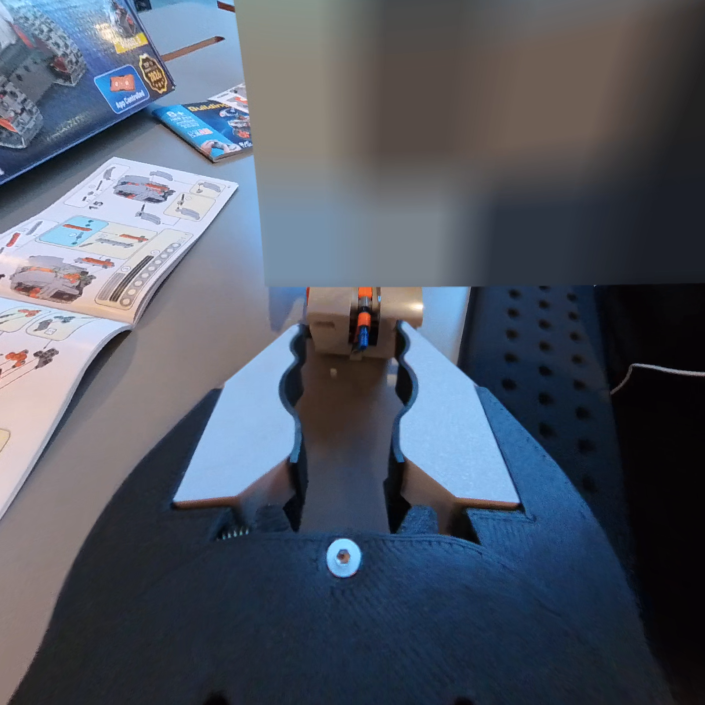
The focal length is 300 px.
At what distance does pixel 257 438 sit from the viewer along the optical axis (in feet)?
0.251

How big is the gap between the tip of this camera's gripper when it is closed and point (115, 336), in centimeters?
16.0

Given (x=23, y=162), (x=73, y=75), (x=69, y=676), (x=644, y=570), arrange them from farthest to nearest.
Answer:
(x=73, y=75) > (x=23, y=162) > (x=644, y=570) > (x=69, y=676)

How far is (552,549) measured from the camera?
5.5 cm

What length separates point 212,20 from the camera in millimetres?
564

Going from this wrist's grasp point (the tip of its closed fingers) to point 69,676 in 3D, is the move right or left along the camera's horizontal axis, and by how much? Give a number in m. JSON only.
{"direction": "left", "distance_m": 0.037}

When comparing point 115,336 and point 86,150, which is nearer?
point 115,336

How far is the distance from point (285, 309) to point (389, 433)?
11.8 cm

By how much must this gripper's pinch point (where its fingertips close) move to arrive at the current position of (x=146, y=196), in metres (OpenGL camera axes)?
(-0.187, 0.128, -0.116)

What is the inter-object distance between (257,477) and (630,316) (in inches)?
11.06

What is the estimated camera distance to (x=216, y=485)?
6.6 centimetres

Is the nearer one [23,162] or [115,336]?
[115,336]

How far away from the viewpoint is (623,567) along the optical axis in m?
0.140

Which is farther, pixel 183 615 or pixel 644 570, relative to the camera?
pixel 644 570

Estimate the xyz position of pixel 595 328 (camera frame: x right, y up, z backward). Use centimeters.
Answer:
(18.3, 1.8, -22.2)

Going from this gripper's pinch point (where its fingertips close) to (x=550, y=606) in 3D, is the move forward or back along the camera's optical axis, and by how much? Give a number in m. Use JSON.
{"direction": "back", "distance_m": 0.108}

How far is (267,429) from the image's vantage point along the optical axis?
0.260 feet

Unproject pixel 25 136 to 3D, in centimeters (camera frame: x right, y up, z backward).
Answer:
(-25.7, 17.0, -23.3)

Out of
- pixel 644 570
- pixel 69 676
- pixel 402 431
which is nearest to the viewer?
pixel 69 676

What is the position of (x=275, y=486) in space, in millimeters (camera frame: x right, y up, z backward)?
(-18, -31, -69)

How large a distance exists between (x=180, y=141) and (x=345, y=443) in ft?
1.230

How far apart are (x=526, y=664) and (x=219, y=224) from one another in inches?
12.08

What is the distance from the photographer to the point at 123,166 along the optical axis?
0.286m

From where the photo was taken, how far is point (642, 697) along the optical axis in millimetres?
40

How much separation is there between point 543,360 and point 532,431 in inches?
2.18

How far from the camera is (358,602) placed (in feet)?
0.148

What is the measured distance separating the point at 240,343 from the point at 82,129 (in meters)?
0.264
